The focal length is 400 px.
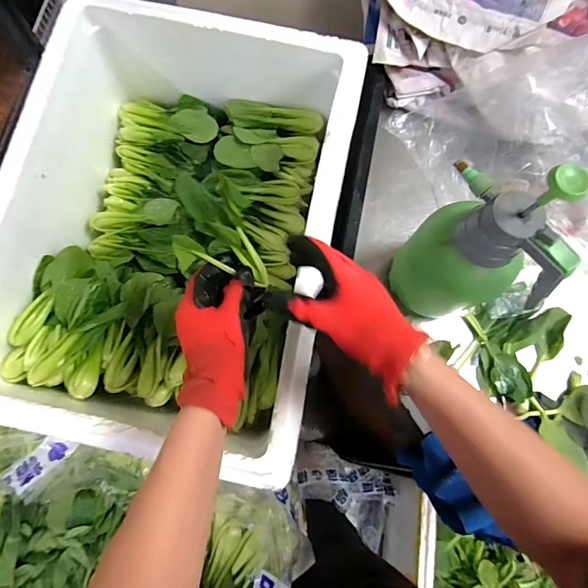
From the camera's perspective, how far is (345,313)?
1.102 feet

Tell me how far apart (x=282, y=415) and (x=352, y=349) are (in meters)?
0.17

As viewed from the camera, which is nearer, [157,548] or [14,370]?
[157,548]

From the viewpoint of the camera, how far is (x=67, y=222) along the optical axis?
2.054 feet

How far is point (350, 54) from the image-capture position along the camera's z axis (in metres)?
0.55

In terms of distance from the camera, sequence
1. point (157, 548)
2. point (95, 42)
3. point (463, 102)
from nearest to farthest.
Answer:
point (157, 548) → point (95, 42) → point (463, 102)

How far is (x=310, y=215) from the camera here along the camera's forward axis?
50.5cm

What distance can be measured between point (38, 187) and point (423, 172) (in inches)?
23.70

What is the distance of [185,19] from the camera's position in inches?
22.00

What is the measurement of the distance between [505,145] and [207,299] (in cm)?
53.8

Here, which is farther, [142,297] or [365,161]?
[365,161]

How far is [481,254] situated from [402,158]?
0.31 m

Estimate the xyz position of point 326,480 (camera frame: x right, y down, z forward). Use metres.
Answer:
(0.090, 0.519, 1.146)

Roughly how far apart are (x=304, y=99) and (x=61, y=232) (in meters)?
0.44

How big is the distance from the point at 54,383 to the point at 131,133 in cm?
43.4

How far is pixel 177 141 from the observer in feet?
2.23

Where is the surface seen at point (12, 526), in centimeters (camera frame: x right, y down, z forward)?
(-38.7, 31.9, 54.7)

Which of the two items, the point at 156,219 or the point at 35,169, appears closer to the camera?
the point at 35,169

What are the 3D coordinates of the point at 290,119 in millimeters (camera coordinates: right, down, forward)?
(-8, -303, 683)

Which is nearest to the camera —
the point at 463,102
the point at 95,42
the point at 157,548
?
the point at 157,548

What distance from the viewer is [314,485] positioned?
1123mm

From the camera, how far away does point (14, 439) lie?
21.17 inches

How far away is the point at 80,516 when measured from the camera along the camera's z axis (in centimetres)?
56.8
